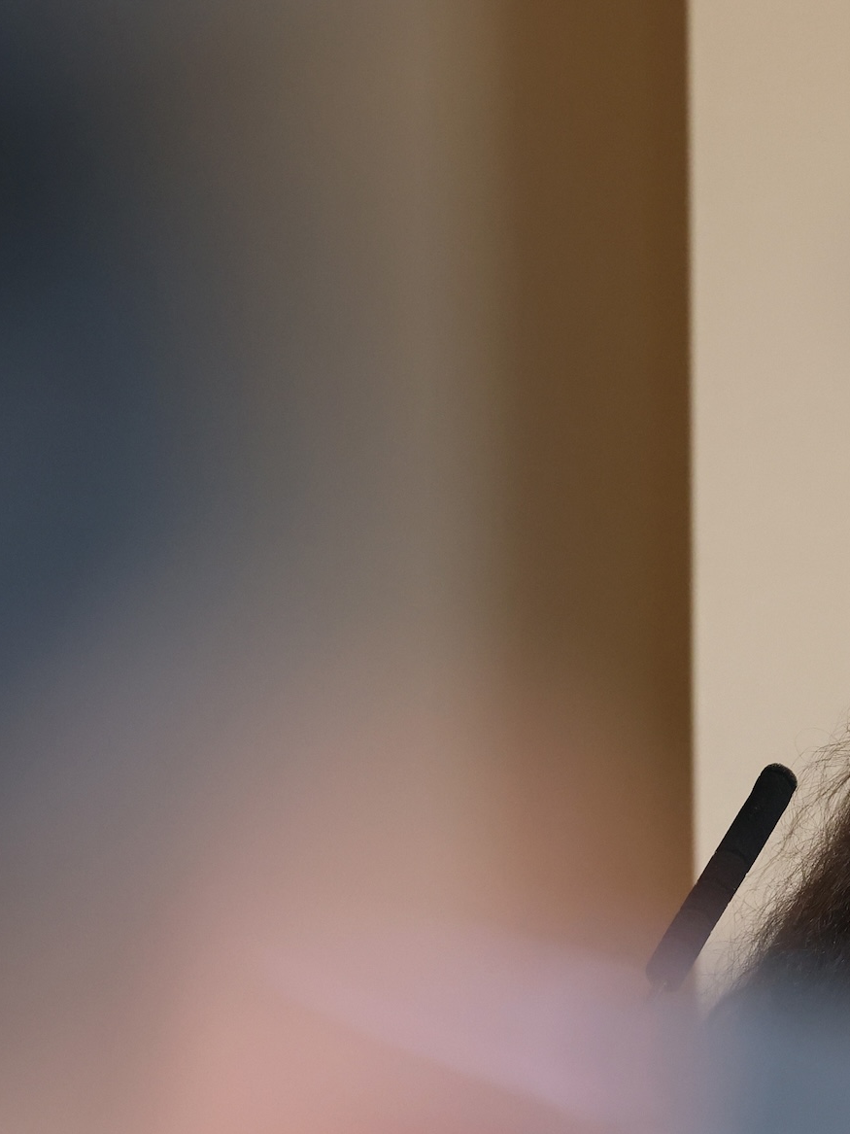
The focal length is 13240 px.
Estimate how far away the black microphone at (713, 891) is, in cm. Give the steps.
Opposite edges: (785, 766), (656, 989)
Real span across the line of sight ≈ 12.0 cm
Span in the image = √((785 − 656)² + (989 − 766)²) = 258 px
Depth = focal length × real span ÷ span in the image = 13240 × 12.0 ÷ 258 = 615.8 cm
